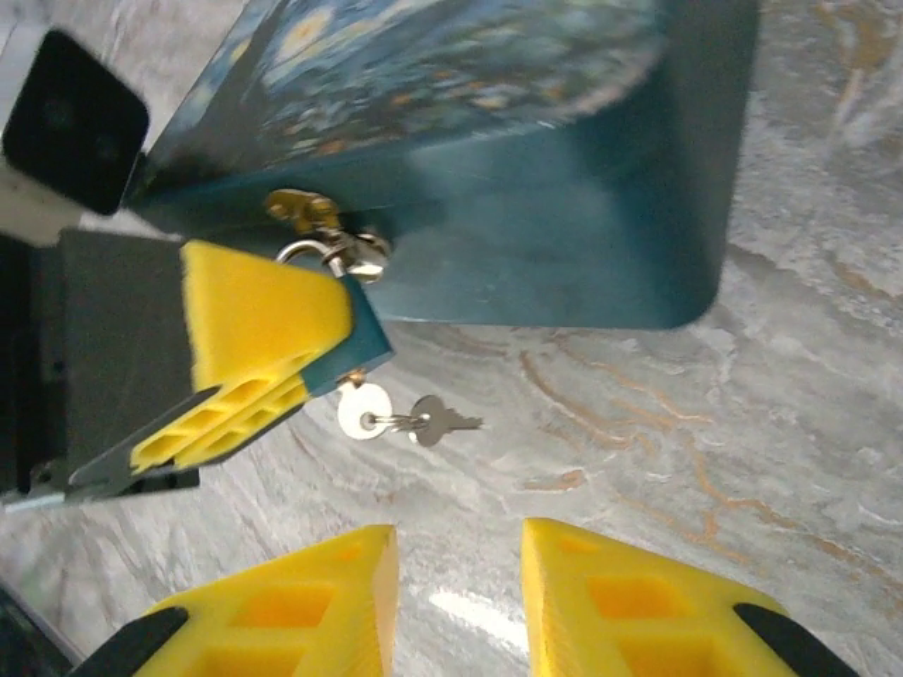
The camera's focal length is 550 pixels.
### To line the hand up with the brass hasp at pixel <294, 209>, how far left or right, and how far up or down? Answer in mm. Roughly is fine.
left: 40 mm and up: 43 mm

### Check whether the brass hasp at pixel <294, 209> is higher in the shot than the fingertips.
yes

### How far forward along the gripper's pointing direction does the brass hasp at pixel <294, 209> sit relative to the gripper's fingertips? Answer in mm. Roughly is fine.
68 mm

